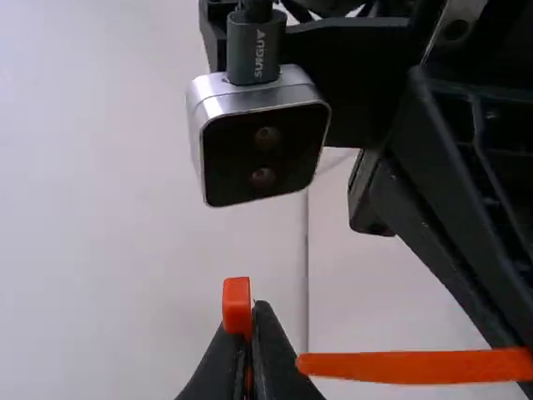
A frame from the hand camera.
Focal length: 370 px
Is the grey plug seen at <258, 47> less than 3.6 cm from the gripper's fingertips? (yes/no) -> No.
